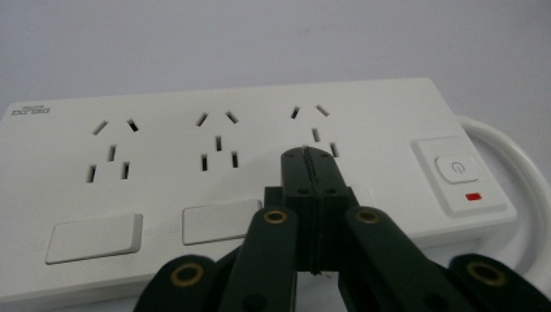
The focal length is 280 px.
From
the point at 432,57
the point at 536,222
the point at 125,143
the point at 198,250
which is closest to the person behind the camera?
the point at 198,250

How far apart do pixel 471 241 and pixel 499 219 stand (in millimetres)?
17

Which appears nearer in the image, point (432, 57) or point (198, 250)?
point (198, 250)

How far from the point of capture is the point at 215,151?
0.121m

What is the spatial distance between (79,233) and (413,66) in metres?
0.216

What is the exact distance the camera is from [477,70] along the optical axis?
0.204 metres

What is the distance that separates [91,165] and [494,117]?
226 mm

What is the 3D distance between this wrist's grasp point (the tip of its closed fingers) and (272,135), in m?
0.025

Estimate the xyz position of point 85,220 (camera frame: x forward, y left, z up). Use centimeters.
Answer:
(10.0, 6.8, -2.3)

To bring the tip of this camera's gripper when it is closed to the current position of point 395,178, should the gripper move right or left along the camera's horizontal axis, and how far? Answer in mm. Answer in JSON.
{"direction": "right", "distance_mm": 42}

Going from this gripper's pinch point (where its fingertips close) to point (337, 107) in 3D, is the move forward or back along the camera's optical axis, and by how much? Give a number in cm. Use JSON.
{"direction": "forward", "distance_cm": 2.7}

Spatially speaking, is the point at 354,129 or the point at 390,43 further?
the point at 390,43

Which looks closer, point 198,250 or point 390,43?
point 198,250

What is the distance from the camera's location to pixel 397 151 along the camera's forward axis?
12.8cm

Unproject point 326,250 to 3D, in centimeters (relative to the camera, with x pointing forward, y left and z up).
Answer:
(7.8, -1.4, -2.6)

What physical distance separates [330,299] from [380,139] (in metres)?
0.073

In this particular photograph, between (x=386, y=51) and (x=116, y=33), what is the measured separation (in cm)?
19.5

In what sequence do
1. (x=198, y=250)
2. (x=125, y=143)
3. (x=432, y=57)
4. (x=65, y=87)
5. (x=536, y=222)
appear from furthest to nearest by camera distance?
(x=432, y=57)
(x=65, y=87)
(x=536, y=222)
(x=125, y=143)
(x=198, y=250)

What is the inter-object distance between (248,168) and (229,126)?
2.4 cm

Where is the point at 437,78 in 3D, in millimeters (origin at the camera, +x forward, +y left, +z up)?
(196, -113, 54)

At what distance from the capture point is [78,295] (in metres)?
0.095

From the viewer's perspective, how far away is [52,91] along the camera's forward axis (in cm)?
16.5

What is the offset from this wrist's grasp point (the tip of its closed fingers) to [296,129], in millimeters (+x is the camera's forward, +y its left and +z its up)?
(17, 0, 20)

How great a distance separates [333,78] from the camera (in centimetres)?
18.8

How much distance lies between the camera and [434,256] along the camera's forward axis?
11.2 centimetres

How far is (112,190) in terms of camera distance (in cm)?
10.8

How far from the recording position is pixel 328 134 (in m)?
0.130
